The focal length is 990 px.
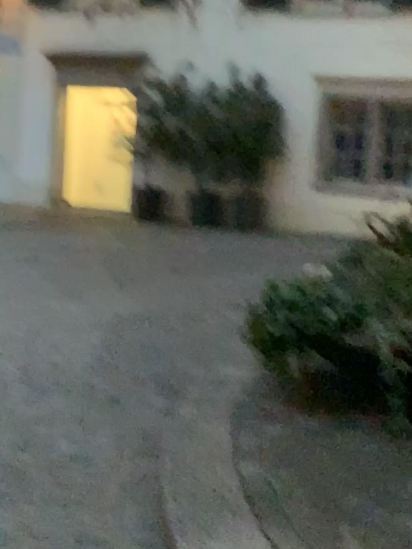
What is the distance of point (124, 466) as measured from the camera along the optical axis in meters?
4.12

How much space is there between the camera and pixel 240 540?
3.13m

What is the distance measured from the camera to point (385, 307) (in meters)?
4.81

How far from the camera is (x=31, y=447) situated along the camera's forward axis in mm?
4248

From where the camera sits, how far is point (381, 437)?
444 centimetres

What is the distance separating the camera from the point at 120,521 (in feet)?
11.7

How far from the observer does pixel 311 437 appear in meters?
4.36
